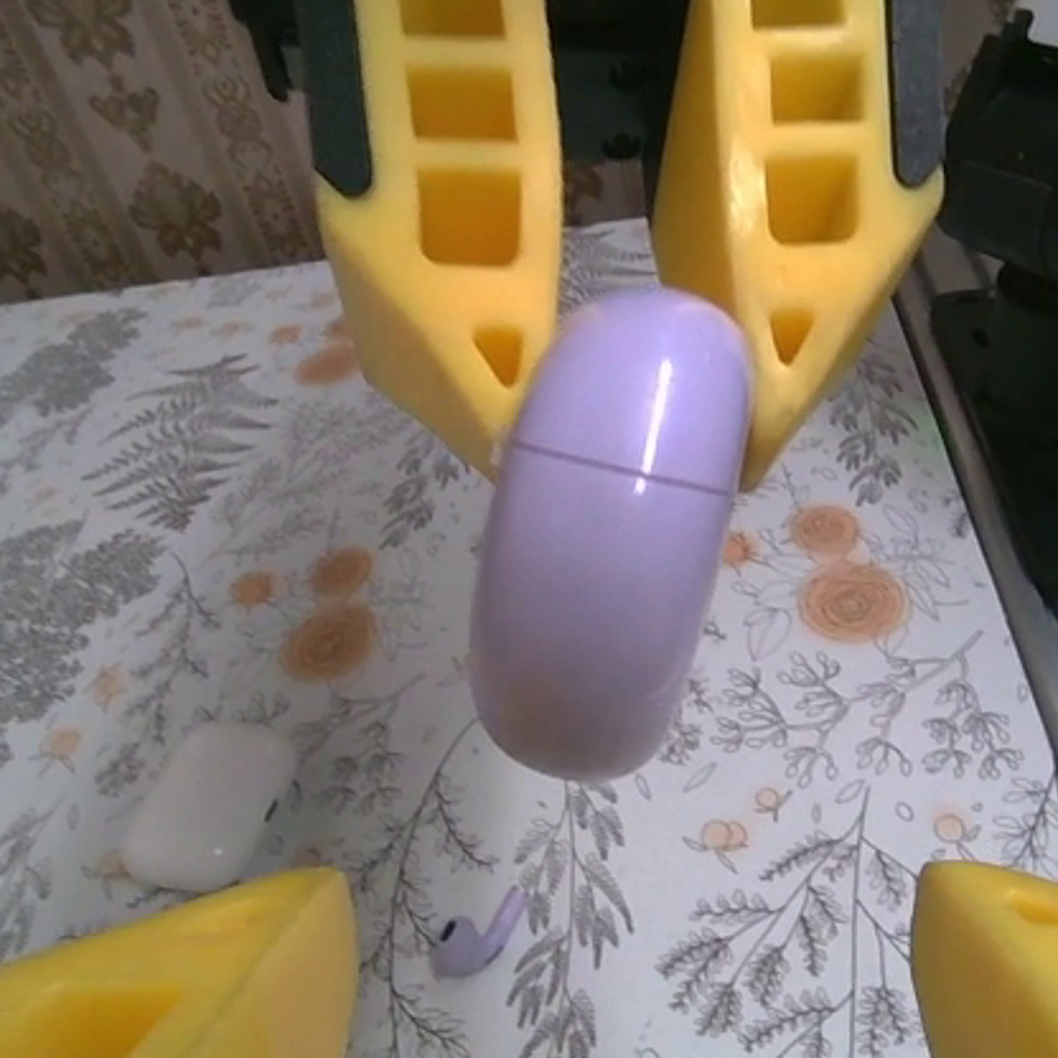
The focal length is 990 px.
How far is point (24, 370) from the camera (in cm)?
60.7
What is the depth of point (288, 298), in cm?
62.3
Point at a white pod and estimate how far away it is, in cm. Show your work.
Position in the image: (207, 804)
Opposite edges: (161, 885), (264, 728)
Span in the image = √((264 - 161)² + (885 - 728)²) = 188 px
Actual span ≈ 5.8 cm
Distance = focal length · actual span / span in the image = 990 · 5.8 / 188 = 30.5 cm
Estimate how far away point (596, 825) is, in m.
0.314
